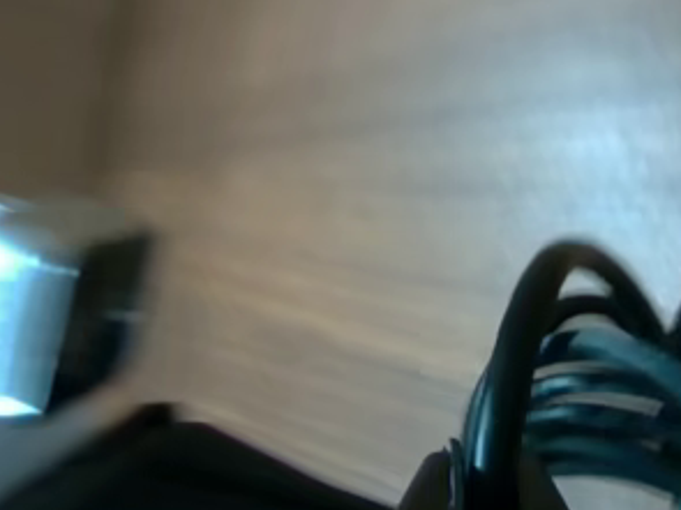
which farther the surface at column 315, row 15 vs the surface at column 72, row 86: surface at column 72, row 86
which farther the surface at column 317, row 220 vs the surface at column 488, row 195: surface at column 317, row 220
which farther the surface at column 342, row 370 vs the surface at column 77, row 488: surface at column 342, row 370
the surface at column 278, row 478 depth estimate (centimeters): 19.3
